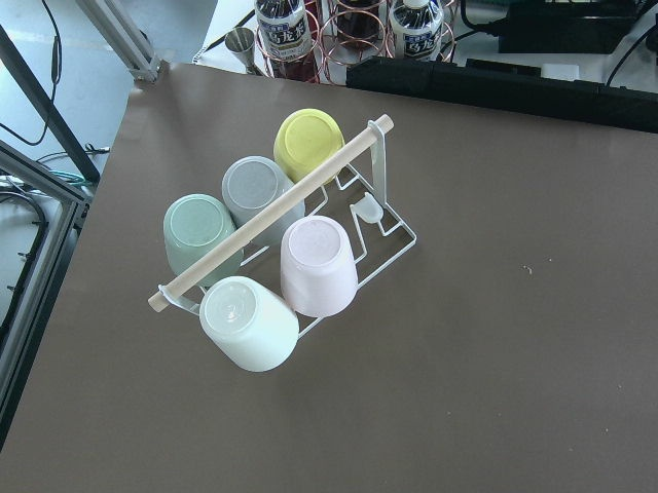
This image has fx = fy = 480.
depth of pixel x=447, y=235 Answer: around 0.549 m
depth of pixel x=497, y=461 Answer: around 0.480 m
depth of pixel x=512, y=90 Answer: around 0.553 m
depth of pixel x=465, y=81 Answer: around 0.558 m
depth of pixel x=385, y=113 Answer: around 0.599 m
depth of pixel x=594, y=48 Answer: around 0.696 m
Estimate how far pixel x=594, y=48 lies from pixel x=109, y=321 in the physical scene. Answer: around 0.760 m
